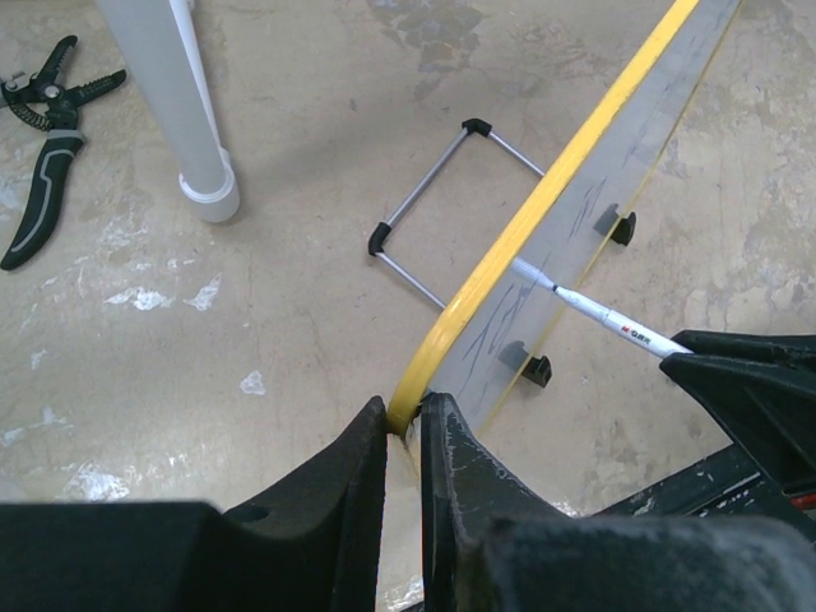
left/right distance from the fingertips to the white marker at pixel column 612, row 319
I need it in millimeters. Right: 94 millimeters
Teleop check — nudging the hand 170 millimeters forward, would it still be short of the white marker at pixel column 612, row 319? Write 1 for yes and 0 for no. 0
